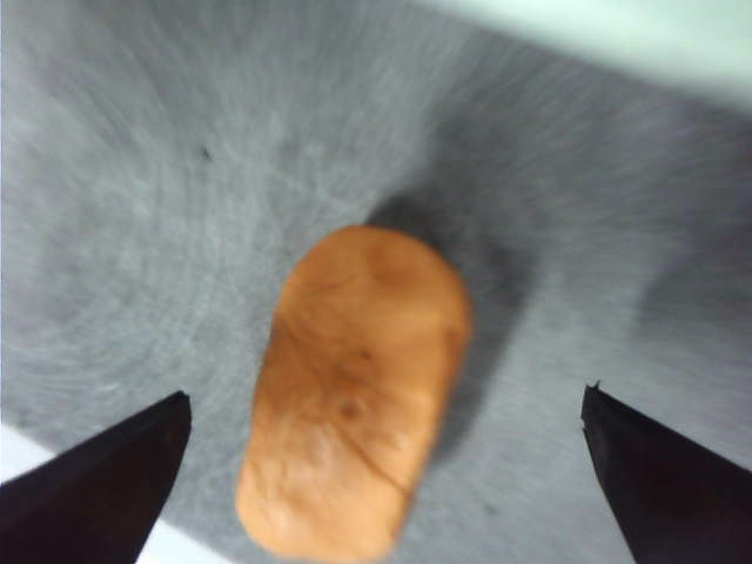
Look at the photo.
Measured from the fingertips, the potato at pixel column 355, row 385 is 0.9 cm away.
